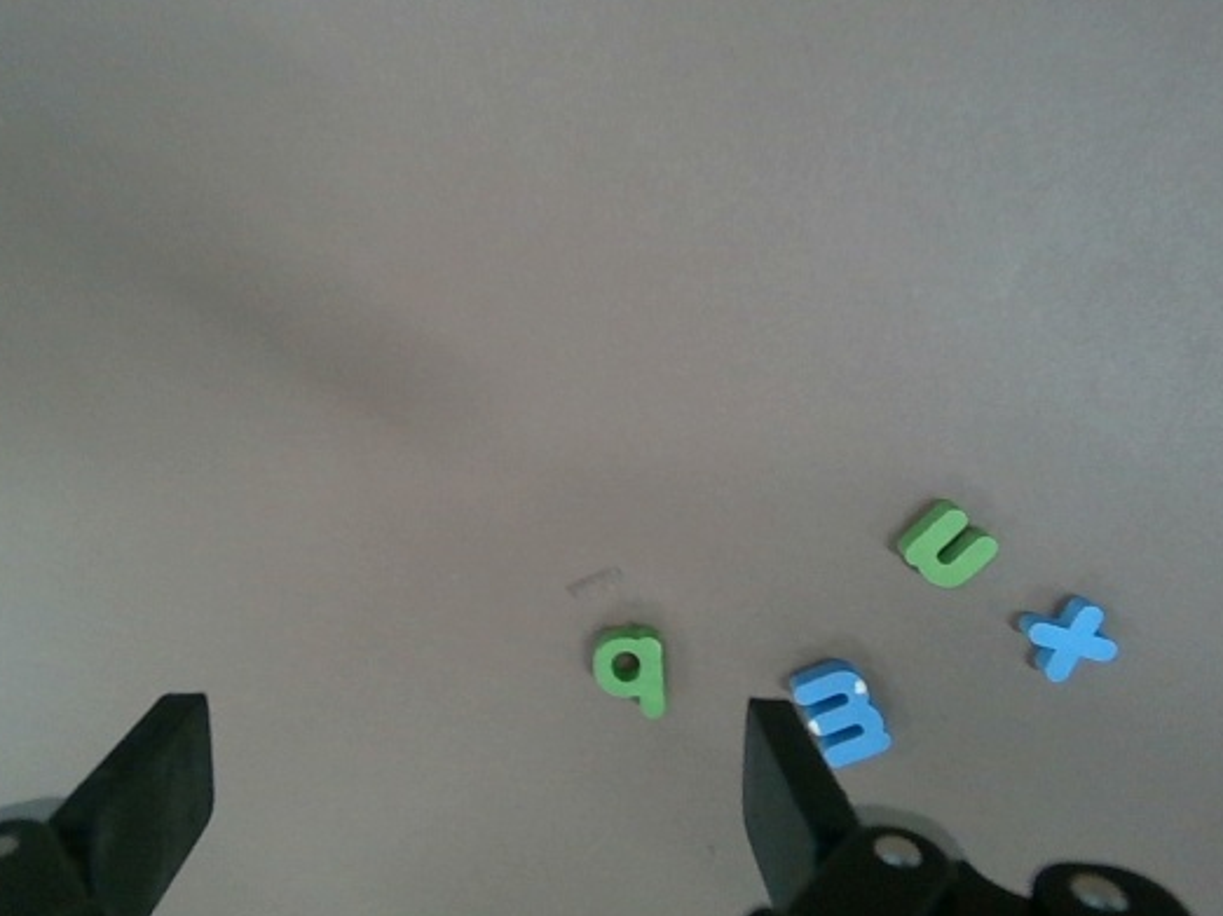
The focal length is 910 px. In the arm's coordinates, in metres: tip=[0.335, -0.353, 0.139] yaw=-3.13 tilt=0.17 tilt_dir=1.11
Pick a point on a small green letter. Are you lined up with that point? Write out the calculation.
Small green letter: pixel (629, 652)
Going straight down, the gripper lands at: (537, 484)
Gap right in the picture ≈ 0.032 m
Gap up in the picture ≈ -0.063 m
Picture right, in the arm's axes = (cos(yaw), sin(yaw)) = (cos(-3.13), sin(-3.13)) = (-1.000, -0.012)
Picture up, in the arm's axes = (-sin(yaw), cos(yaw)) = (0.012, -1.000)
Move = gap right · picture right + gap up · picture up = 0.032 · (-1.000, -0.012) + (-0.063) · (0.012, -1.000) = (-0.033, 0.063) m
New position = tip + move = (0.335, -0.353) + (-0.033, 0.063) = (0.302, -0.290) m
Distance to move = √((-0.033)² + 0.063²) = 0.071 m
Lined up (within 0.02 m)? 0.071 ≥ 0.02, so no
